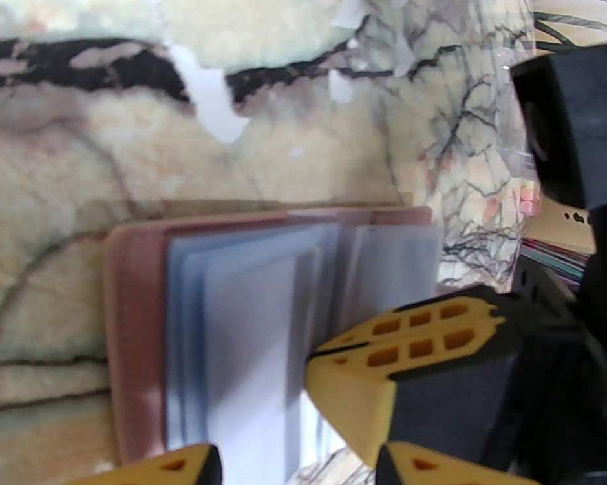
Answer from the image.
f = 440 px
nearest to cam (the spot at pixel <24, 330>|the spot at pixel <355, 35>): the spot at pixel <24, 330>
farther of the spot at pixel <494, 204> and the spot at pixel <432, 481>: the spot at pixel <494, 204>
distance camera to the spot at pixel <15, 359>: 0.068 m
depth to the spot at pixel <158, 124>: 0.088 m
measured depth of the spot at pixel <158, 170>: 0.091 m
